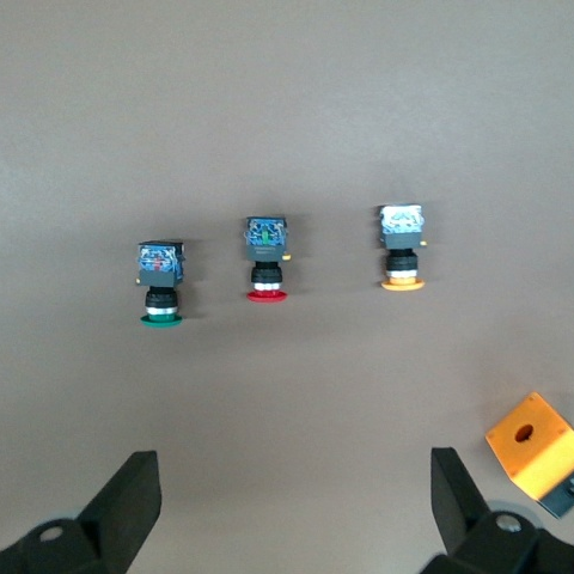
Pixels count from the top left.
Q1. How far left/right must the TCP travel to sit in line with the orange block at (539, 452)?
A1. 20.6 centimeters right

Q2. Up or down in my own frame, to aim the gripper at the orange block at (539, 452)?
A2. down

